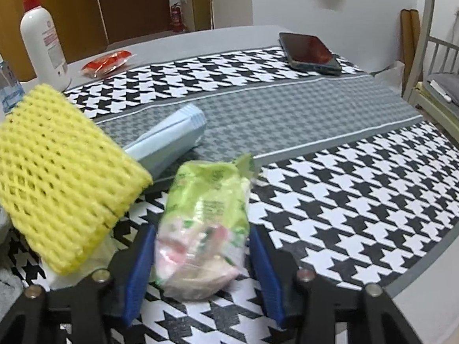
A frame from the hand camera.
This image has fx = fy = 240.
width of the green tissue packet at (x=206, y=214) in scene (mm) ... 43
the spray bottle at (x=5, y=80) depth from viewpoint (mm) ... 293
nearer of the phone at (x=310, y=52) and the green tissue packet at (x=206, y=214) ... green tissue packet
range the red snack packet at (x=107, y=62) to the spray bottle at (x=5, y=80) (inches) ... 7.9
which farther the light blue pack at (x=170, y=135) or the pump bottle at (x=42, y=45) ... pump bottle
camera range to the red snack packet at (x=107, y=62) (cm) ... 32.0
